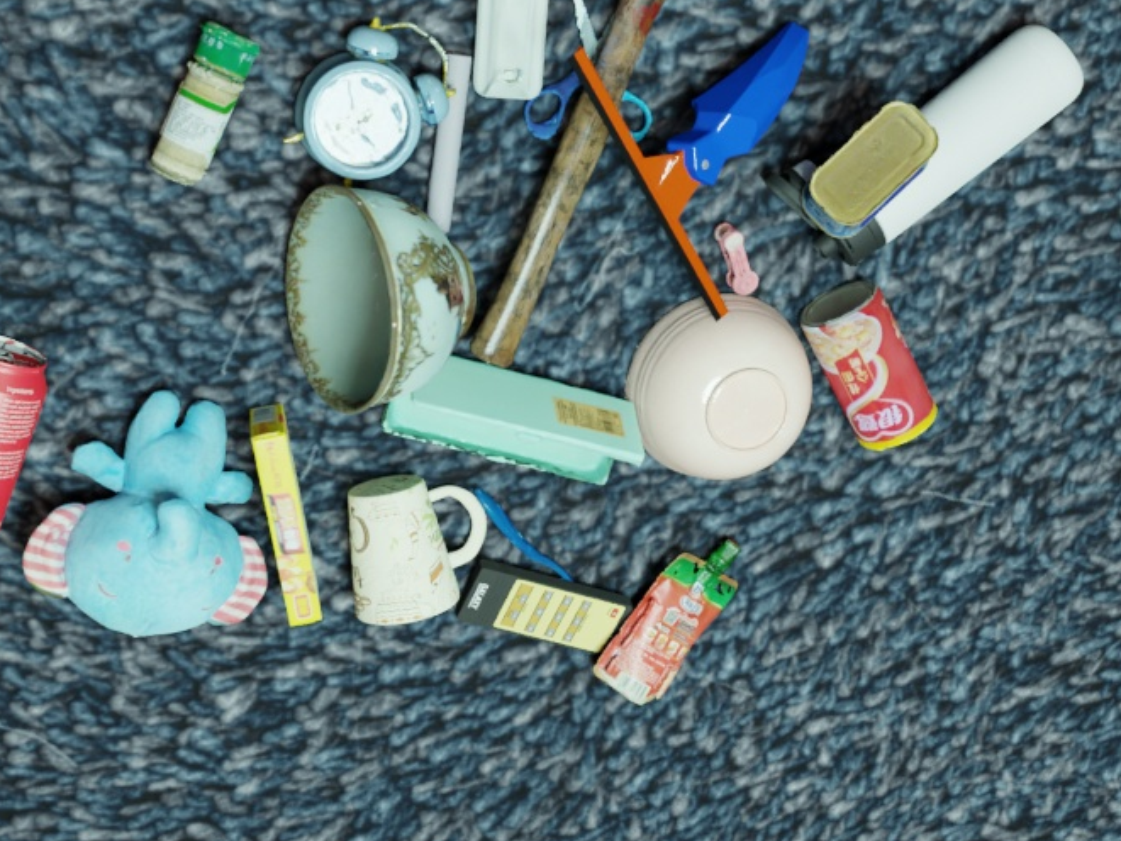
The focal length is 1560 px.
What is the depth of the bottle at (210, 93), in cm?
107.4
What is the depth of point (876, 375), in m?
1.19
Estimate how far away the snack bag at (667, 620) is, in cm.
127.5
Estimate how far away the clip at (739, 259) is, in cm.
119.3
